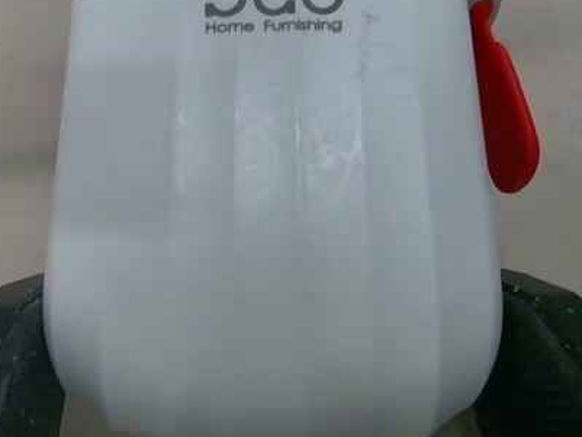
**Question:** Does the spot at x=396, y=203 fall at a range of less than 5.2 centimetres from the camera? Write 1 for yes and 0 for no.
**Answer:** 0

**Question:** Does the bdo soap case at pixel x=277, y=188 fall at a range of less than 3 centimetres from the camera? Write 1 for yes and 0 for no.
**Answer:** 0

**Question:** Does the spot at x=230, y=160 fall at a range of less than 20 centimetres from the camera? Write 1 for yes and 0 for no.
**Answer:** 1

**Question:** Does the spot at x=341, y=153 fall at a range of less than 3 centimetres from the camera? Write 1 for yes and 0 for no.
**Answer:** 0

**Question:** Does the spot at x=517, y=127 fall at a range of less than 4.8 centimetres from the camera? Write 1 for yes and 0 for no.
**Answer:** 0

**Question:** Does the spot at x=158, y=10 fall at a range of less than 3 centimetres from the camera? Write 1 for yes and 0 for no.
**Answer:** 0

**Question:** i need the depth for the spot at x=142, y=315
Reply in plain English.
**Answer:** It's roughly 6.6 centimetres from the lens.

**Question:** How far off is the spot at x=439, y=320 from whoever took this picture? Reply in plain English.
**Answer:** 6.8 centimetres from the camera.

